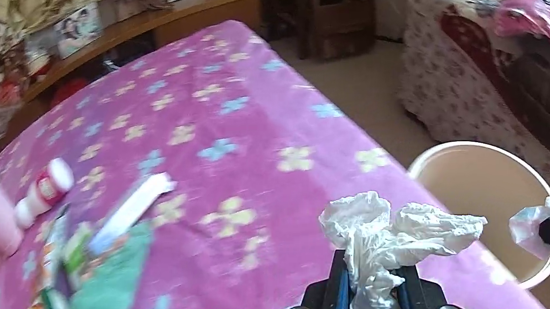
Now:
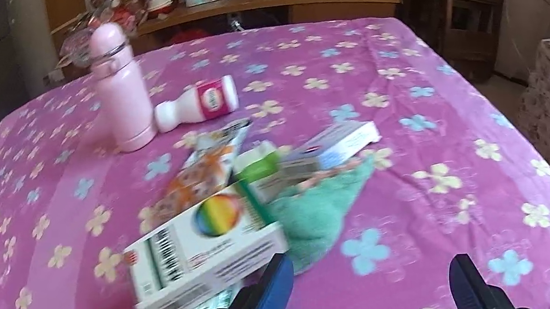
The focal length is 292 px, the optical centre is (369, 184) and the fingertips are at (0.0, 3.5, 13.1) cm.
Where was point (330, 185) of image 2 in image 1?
[103, 271]
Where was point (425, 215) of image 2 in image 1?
[209, 269]
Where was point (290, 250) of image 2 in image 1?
out of view
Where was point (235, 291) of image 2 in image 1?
out of view
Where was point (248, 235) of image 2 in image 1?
out of view
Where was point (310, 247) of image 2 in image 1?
out of view
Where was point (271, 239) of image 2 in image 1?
out of view
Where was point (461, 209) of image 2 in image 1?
[249, 252]
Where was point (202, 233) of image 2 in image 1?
out of view
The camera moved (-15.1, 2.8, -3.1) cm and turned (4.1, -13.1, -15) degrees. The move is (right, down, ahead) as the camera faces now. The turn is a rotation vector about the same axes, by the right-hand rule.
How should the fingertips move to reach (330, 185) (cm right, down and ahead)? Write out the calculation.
In image 1: (103, 271)
Lens distortion: too large to triangulate
Depth by eye ~ 21.8 cm
Right of the camera = (x - centre x) * depth / focal length = (330 - 369) * 21.8 / 292 = -2.9 cm
Down from the camera = (y - centre y) * depth / focal length = (185 - 184) * 21.8 / 292 = 0.1 cm
From the fingertips = (right, down, depth) - fingertips = (-2.9, 0.1, 21.8) - (0.0, 3.5, 13.1) = (-2.9, -3.4, 8.7) cm
Between the fingers? no
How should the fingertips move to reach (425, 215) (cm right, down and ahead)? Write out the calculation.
In image 1: (209, 269)
Lens distortion: too large to triangulate
Depth by eye ~ 26.7 cm
Right of the camera = (x - centre x) * depth / focal length = (425 - 369) * 26.7 / 292 = 5.1 cm
Down from the camera = (y - centre y) * depth / focal length = (215 - 184) * 26.7 / 292 = 2.8 cm
From the fingertips = (right, down, depth) - fingertips = (5.1, 2.8, 26.7) - (0.0, 3.5, 13.1) = (5.1, -0.7, 13.6) cm
Between the fingers? no
